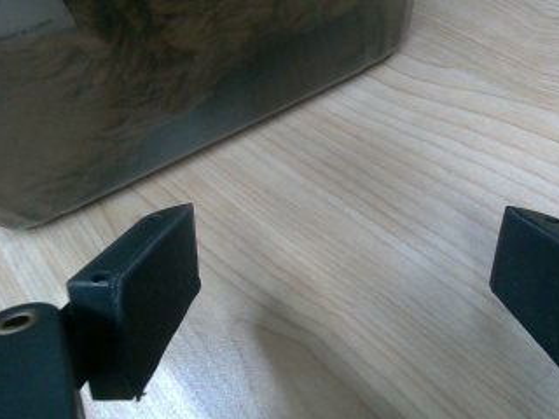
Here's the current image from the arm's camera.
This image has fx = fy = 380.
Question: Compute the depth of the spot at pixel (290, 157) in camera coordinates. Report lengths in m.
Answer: roughly 0.149 meters

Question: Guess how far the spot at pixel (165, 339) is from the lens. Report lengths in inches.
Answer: roughly 3.2 inches

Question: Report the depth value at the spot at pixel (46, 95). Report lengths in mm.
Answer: roughly 111 millimeters

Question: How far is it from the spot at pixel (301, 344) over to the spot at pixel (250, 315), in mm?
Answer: roughly 19 millimeters

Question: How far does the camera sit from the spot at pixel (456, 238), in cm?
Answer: roughly 11.7 centimeters

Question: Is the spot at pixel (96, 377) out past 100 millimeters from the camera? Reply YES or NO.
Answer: NO

